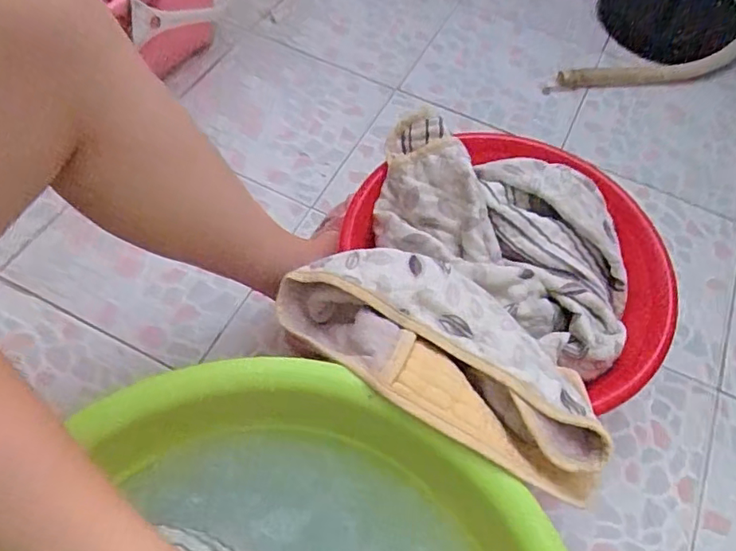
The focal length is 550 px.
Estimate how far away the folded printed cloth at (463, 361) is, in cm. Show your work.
Endpoints: (285, 276), (599, 477)
Real span ≈ 34.9 cm
Span in pixels = √((599 − 285)² + (477 − 276)²) = 373 px
Distance from the camera = focal length × real span / span in pixels = 550 × 34.9 / 373 = 51.5 cm
